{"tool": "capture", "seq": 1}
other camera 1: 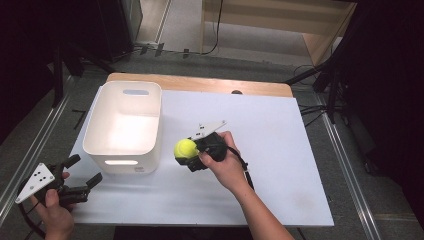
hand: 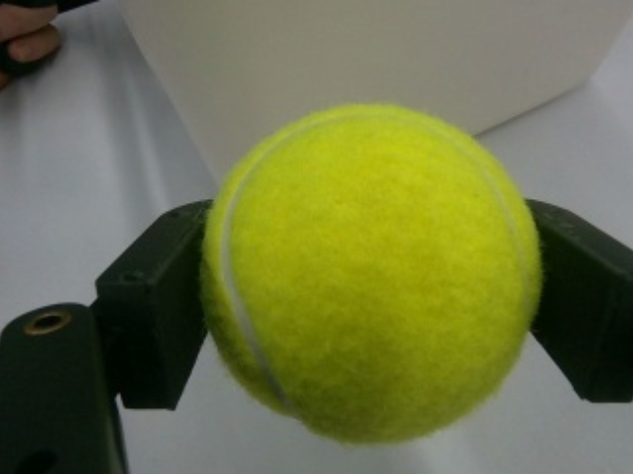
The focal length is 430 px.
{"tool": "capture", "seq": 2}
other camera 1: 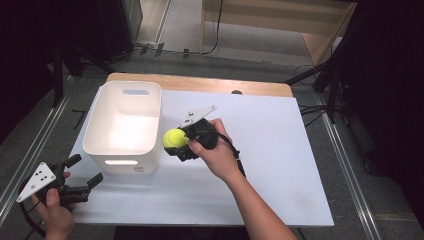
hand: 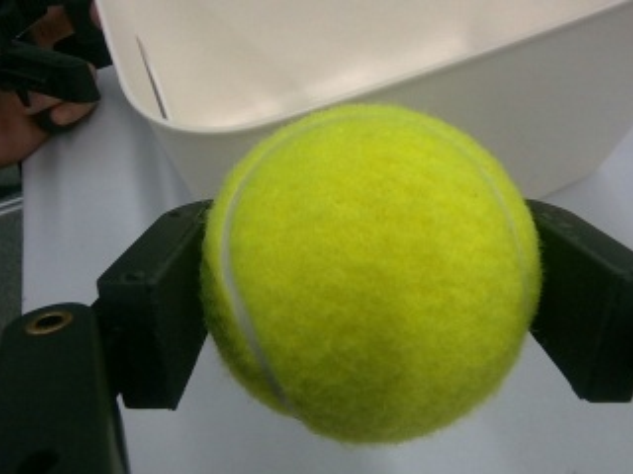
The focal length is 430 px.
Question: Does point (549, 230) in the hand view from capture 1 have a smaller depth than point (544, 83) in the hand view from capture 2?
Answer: Yes

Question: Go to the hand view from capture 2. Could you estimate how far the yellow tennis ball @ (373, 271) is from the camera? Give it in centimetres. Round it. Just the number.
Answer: 7

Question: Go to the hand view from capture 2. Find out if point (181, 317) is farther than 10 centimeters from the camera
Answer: No

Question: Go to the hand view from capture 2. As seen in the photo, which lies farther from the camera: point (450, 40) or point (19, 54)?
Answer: point (450, 40)

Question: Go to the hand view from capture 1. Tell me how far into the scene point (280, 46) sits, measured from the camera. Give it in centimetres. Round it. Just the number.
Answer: 14

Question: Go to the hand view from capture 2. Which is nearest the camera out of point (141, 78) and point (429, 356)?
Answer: point (429, 356)

